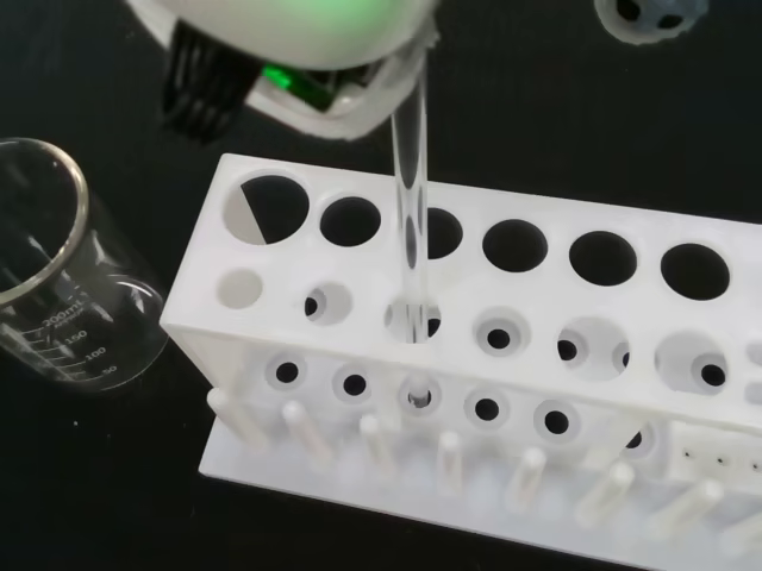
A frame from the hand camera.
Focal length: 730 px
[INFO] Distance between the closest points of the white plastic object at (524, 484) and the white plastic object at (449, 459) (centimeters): 1.7
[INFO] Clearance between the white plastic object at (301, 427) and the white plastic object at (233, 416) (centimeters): 1.8
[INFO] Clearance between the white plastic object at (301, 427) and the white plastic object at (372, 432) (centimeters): 1.9
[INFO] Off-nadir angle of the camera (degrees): 27
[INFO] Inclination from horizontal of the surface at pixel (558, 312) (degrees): 1
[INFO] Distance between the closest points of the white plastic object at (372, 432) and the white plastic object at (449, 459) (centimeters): 1.7
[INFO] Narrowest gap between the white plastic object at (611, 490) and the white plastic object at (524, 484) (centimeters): 1.7
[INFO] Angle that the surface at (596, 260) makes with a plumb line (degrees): 90
